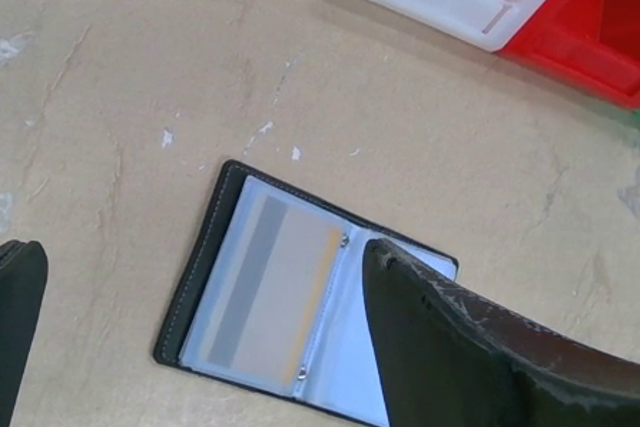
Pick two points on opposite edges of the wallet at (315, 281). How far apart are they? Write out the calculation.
Actual size: about 10.1 cm
Opposite edges: (272, 395), (343, 210)
Size in the image = sqrt((343 - 272)^2 + (395 - 210)^2) = 198 px
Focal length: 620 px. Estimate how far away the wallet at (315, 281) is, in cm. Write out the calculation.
Distance from the camera = focal length * actual size / size in the image = 620 * 10.1 / 198 = 31.6 cm
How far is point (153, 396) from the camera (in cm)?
29.1
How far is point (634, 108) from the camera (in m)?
0.388
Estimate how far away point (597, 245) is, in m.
0.411
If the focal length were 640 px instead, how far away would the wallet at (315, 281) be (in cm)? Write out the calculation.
Distance from the camera = focal length * actual size / size in the image = 640 * 10.1 / 198 = 32.6 cm
